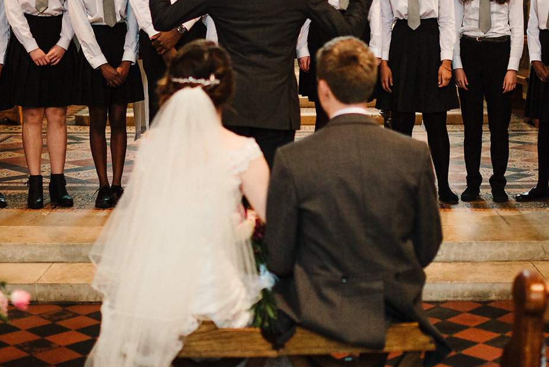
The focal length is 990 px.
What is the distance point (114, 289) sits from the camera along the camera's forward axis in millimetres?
3098

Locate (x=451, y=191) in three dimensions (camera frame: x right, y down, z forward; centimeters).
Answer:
(103, 5, 580)

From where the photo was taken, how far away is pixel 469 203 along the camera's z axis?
19.1ft

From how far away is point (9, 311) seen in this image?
4687mm

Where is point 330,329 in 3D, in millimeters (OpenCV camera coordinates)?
(162, 422, 2877)

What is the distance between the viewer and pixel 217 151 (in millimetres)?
3055

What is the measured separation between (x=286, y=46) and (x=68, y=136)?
17.4 feet

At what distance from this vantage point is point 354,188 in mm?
2822

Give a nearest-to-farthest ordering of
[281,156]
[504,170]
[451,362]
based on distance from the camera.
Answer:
[281,156] → [451,362] → [504,170]

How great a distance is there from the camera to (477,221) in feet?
17.8

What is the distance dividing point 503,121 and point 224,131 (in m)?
3.01

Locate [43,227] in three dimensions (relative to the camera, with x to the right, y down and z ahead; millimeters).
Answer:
(-1250, 236, 5362)

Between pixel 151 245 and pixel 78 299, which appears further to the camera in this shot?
pixel 78 299

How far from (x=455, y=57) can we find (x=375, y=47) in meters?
0.45

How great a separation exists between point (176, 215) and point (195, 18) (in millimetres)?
1732

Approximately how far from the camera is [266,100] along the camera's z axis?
438cm

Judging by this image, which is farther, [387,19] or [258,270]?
[387,19]

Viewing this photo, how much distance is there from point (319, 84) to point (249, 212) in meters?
0.52

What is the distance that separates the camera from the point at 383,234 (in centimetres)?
287

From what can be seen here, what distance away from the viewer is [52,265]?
5.08m

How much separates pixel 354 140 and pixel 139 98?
3043mm

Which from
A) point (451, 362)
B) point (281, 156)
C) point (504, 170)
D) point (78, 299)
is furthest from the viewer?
point (504, 170)
